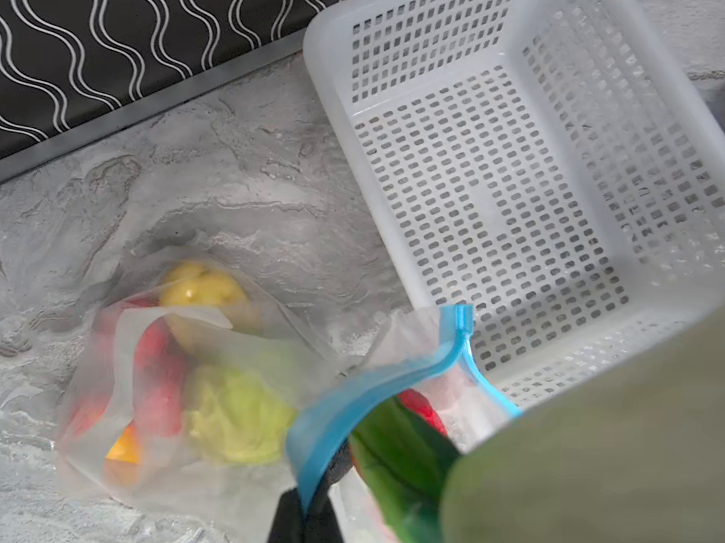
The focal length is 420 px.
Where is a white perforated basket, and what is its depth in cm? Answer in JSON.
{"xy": [369, 10], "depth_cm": 34.0}
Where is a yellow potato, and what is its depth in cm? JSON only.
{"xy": [202, 293], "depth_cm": 34.9}
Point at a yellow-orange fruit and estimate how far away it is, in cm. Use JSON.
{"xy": [124, 450], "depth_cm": 31.5}
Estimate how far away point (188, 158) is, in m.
0.420
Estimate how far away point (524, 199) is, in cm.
41.0
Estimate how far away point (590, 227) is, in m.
0.405
